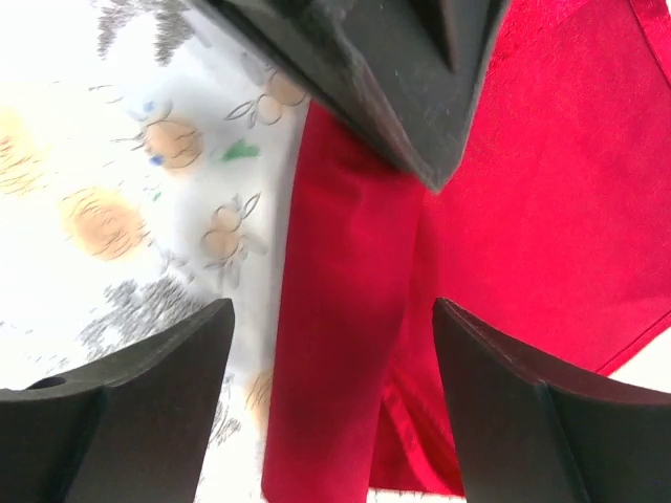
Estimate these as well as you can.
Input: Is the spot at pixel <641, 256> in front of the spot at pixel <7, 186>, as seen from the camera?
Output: no
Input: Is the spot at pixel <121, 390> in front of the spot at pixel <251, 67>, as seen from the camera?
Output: yes
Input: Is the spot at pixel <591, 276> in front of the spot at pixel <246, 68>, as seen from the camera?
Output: no
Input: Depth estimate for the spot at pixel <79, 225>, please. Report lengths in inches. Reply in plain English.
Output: Along the camera's viewing axis, the spot at pixel <79, 225> is 5.8in out.
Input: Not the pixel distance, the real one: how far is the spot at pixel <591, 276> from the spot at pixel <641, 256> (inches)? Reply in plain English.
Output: The 3D distance between the spot at pixel <591, 276> and the spot at pixel <641, 256> comes to 0.9in.
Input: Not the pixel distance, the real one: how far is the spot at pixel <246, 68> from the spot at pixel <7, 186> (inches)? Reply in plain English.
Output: The real-world distance between the spot at pixel <246, 68> and the spot at pixel <7, 186> is approximately 3.6in.
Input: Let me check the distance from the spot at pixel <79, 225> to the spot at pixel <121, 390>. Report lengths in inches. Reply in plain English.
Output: A straight line from the spot at pixel <79, 225> to the spot at pixel <121, 390> would be 3.9in long.
